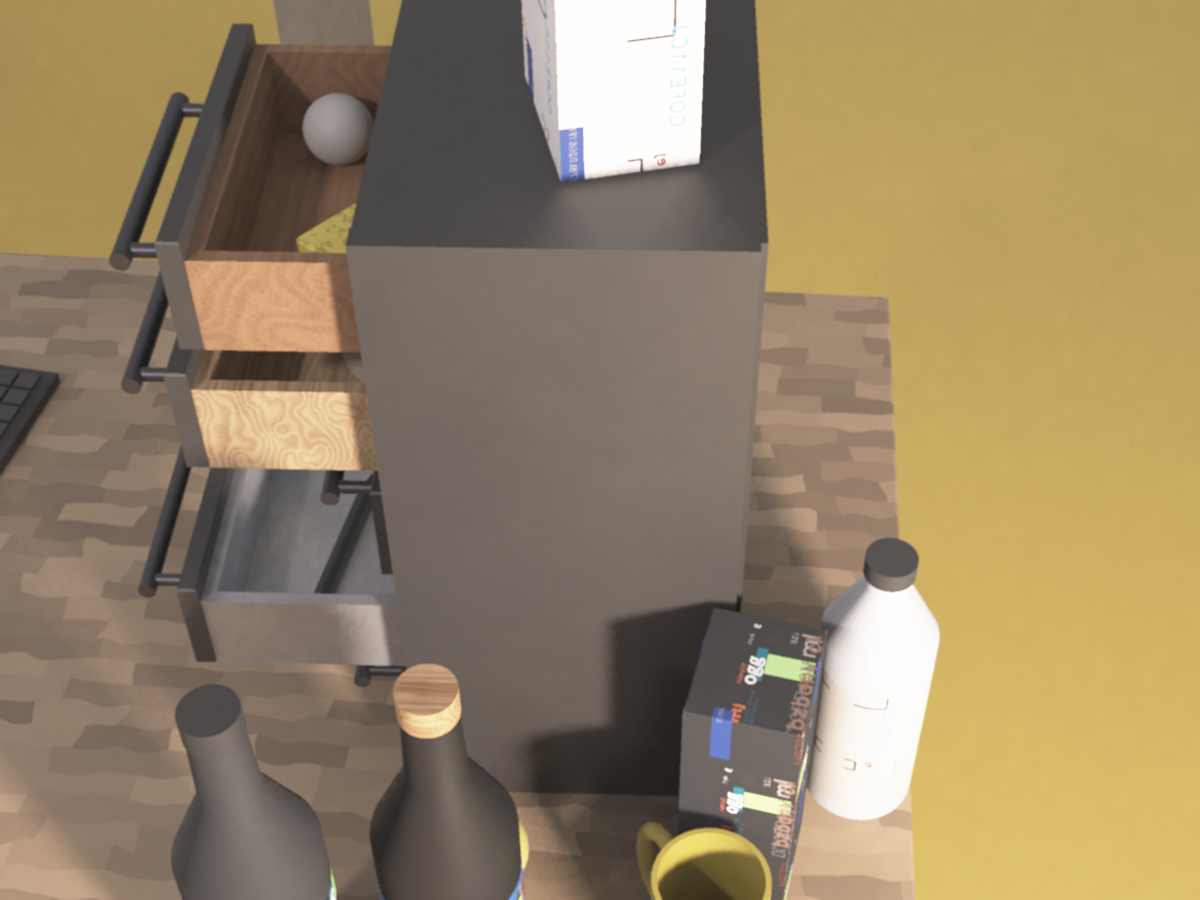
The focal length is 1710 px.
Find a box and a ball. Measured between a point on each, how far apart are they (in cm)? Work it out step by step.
Box: at (751, 734), depth ≈ 90.3 cm
Ball: at (338, 129), depth ≈ 94.8 cm
Gap across the image ≈ 39.8 cm
Depth gap = 94.8 - 90.3 = 4.5 cm
Total distance = sqrt(gap across the image^2 + depth gap^2) = sqrt(39.8^2 + 4.5^2) = 40.1 cm
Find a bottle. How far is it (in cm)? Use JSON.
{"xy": [442, 806], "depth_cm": 82.5}
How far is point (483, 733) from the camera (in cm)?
105.9
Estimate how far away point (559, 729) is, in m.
1.05
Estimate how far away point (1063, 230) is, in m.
2.71
